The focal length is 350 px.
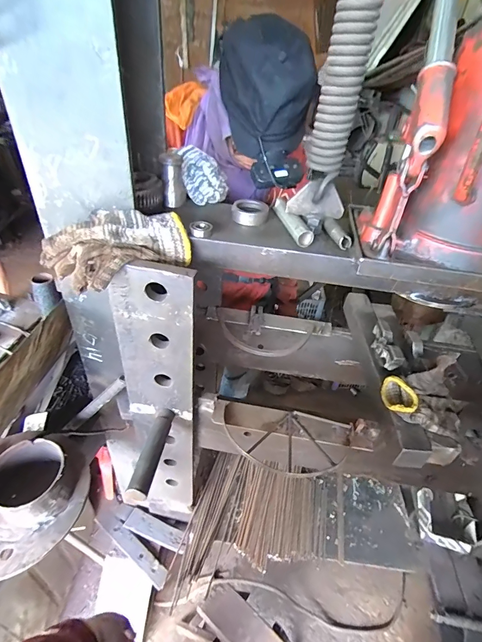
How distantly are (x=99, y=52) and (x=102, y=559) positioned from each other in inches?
49.58

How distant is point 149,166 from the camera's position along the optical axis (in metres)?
0.600

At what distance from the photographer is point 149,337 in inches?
21.25

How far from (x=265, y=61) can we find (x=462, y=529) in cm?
128.5

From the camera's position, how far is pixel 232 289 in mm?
1024

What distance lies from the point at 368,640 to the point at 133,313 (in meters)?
1.344

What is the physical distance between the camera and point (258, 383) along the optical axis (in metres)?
1.814

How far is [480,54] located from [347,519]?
1.096 metres

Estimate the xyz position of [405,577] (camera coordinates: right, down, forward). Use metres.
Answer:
(0.579, 0.905, 1.234)

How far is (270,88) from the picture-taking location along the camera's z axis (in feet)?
1.934

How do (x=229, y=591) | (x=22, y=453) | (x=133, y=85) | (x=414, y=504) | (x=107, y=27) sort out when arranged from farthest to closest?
(x=414, y=504), (x=229, y=591), (x=22, y=453), (x=133, y=85), (x=107, y=27)

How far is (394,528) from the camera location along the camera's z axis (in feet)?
3.384

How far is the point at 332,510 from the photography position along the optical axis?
105.0cm

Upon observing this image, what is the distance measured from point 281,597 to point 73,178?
4.565 feet

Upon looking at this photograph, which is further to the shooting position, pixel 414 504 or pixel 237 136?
pixel 414 504

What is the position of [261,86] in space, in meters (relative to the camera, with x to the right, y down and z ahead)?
(0.033, -0.396, 0.589)

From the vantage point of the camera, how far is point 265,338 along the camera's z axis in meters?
0.880

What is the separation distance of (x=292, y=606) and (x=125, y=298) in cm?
124.5

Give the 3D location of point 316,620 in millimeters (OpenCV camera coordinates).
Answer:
(250, 994, 1159)

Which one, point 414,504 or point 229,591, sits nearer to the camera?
point 229,591

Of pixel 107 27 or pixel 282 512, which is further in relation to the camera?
pixel 282 512

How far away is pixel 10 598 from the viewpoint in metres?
0.798

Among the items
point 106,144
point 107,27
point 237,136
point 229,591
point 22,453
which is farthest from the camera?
point 229,591
